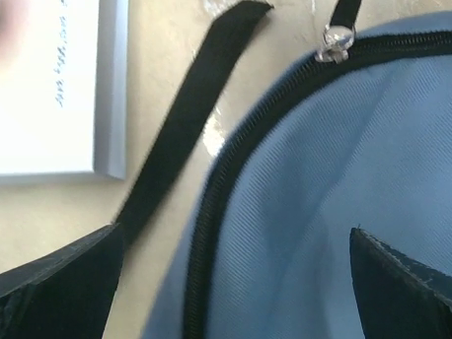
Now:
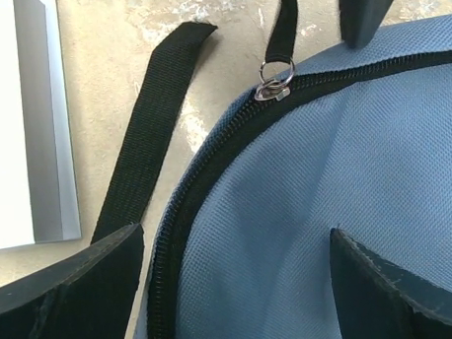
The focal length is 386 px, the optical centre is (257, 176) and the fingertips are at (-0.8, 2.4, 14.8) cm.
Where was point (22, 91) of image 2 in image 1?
[98, 33]
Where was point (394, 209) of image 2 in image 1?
[416, 179]
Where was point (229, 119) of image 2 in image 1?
[289, 78]
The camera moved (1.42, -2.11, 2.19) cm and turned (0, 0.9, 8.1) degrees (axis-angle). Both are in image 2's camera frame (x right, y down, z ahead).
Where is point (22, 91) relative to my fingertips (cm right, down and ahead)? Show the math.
Match in image 1: (98, 33)
Lens distortion: small
Corrected for the turn = (98, 33) rotated by (0, -0.9, -8.1) degrees = (72, 56)
Disparity in x = 72 - 22 = 50 px
Pixels from centre = 72 - 257 = -185 px
Depth = (focal length × move right - pixels from centre × move ahead) / disparity = (386 × 1.42 - (-185) × 2.19) / 50 = (548.12 - (-405.15)) / 50 = 953.27 / 50 = 19.1 cm
Right of the camera ≈ -11.8 cm
Down from the camera ≈ -4.3 cm
Offset = (right, down, depth) - fingertips = (-11.8, -4.3, 19.1) - (-0.8, 2.4, 14.8) = (-11.0, -6.7, 4.3) cm
Between the fingers? no
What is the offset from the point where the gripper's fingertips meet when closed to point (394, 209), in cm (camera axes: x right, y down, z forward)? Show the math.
Match in image 1: (416, 179)
Lens distortion: small
Corrected for the turn = (416, 179) rotated by (0, -0.9, -8.1) degrees = (408, 157)
Disparity in y = 157 - 209 = -52 px
Pixels from centre = 157 - 176 = -19 px
Depth = (focal length × move down - pixels from centre × move ahead) / disparity = (386 × (-2.11) - (-19) × 2.19) / (-52) = (-814.46 - (-41.61)) / (-52) = -772.85 / (-52) = 14.9 cm
Right of the camera = (x - centre x) × depth / focal length = (394 - 257) × 14.9 / 386 = 5.3 cm
Down from the camera = (y - centre y) × depth / focal length = (209 - 176) × 14.9 / 386 = 1.3 cm
Offset = (right, down, depth) - fingertips = (5.3, 1.3, 14.9) - (-0.8, 2.4, 14.8) = (6.1, -1.1, 0.1) cm
Between the fingers? no
